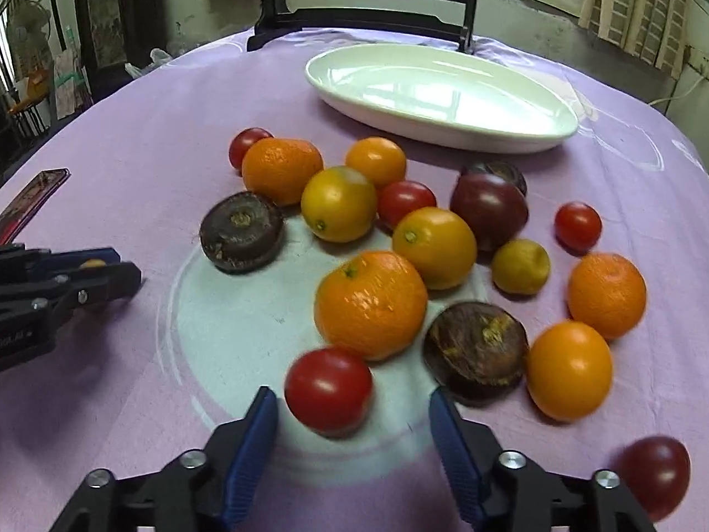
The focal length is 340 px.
Measured from the camera, the farther of the red tomato near (x=329, y=391) and the empty white oval plate near (x=519, y=135) is the empty white oval plate.
A gripper closing on the red tomato near (x=329, y=391) needs an opening of about 3.0 centimetres.
